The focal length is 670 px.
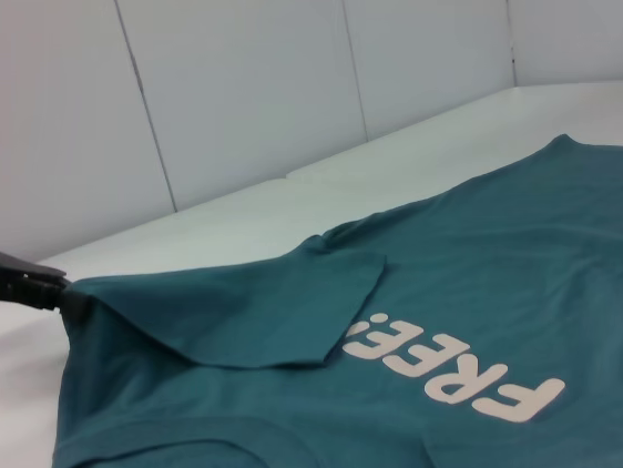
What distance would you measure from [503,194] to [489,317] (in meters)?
0.296

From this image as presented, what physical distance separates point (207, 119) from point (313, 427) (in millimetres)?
715

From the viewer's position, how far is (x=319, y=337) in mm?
499

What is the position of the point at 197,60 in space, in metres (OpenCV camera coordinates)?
(-0.170, -0.259, 1.003)

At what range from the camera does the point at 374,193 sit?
86.7cm

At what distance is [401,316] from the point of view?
50.7 centimetres

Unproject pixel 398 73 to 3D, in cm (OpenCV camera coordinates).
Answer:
(15.7, -28.9, 121.5)

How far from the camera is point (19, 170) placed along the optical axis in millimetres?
884

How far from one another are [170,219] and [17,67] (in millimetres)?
279

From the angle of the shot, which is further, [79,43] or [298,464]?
[79,43]

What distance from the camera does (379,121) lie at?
1.214m

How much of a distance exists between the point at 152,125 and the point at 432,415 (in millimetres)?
721

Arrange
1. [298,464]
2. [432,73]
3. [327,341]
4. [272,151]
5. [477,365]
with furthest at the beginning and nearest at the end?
[432,73]
[272,151]
[327,341]
[477,365]
[298,464]

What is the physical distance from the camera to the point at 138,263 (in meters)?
0.789

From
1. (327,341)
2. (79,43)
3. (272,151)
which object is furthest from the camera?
(272,151)

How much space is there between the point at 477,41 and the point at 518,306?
0.930 meters

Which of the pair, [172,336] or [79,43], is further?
[79,43]

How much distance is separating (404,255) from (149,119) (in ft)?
1.677

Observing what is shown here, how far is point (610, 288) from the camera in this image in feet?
1.573

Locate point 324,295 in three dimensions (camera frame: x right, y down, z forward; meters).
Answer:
(0.011, 0.053, 0.572)

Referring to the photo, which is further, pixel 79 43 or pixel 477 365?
pixel 79 43

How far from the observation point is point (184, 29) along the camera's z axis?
3.233 feet

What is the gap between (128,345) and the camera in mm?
500
